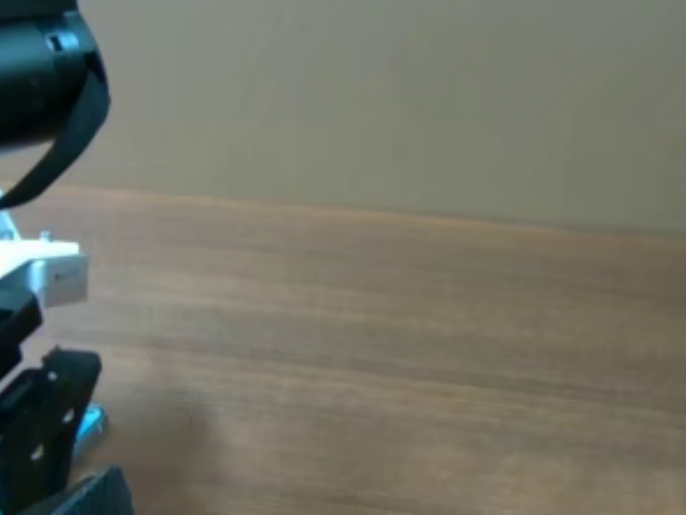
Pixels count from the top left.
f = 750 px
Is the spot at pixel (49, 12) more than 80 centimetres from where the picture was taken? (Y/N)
N.
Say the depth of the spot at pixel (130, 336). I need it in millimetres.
495 millimetres.
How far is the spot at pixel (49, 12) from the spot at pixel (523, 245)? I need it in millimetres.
382 millimetres.
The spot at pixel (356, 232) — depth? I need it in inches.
24.3 inches.
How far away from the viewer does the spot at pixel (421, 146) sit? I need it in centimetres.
62.1 centimetres.
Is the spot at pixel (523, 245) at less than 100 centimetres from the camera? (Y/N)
Y.
